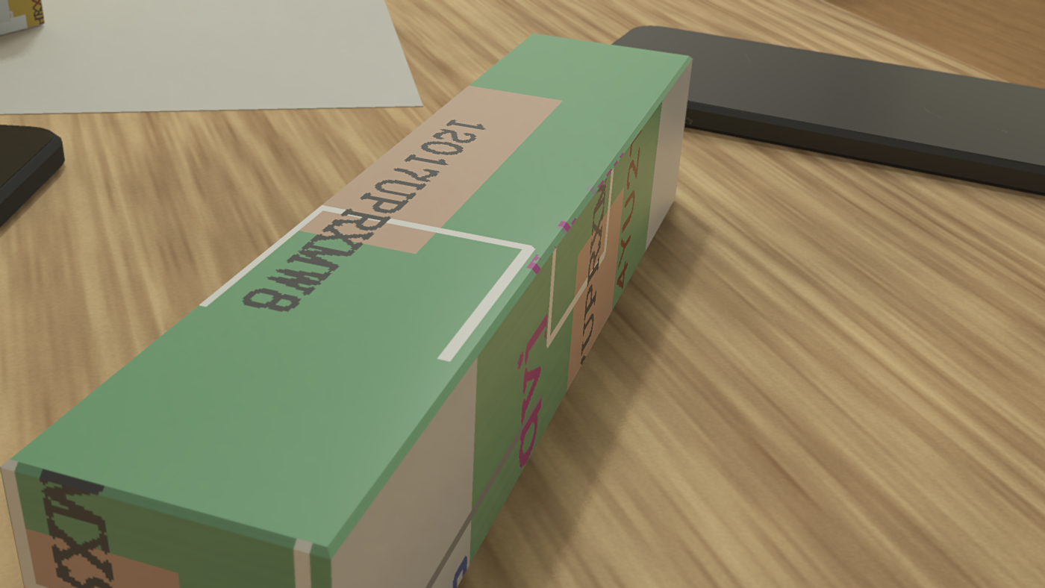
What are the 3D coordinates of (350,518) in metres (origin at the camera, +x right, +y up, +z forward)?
(-0.019, -0.024, 0.126)

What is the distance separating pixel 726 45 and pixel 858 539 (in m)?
0.24

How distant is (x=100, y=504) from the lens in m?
0.13

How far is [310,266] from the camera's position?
0.18 metres

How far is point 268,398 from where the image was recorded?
14.5cm

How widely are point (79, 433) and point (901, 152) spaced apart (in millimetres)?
251

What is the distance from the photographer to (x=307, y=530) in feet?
0.41

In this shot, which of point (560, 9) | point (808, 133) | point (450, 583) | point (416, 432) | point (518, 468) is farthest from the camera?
point (560, 9)

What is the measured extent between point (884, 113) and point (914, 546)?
0.19 m

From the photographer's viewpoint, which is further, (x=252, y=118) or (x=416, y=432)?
(x=252, y=118)

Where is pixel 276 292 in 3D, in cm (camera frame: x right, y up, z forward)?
(-3.6, 0.0, 16.9)

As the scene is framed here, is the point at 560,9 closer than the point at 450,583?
No

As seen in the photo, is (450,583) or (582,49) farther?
(582,49)

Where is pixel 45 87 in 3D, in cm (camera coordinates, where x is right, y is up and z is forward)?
(-14.3, 6.2, 35.0)

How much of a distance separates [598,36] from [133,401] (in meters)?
0.32

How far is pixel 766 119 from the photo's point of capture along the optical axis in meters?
0.34

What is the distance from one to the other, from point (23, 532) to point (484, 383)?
6.1cm

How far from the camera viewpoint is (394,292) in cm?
17.1

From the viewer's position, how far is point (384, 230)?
0.19 metres

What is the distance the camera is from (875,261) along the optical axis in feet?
0.90

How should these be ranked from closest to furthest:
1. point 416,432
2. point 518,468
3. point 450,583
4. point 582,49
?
1. point 416,432
2. point 450,583
3. point 518,468
4. point 582,49

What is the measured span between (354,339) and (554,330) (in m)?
0.05

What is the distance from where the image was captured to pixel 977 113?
349 mm
